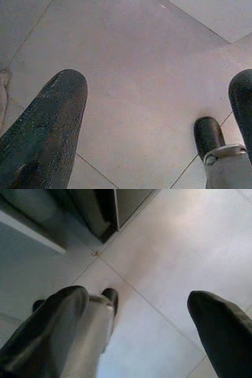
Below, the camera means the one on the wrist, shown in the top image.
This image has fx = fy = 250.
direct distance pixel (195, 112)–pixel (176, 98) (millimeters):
58
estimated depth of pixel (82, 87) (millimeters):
97
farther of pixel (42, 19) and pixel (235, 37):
pixel (42, 19)
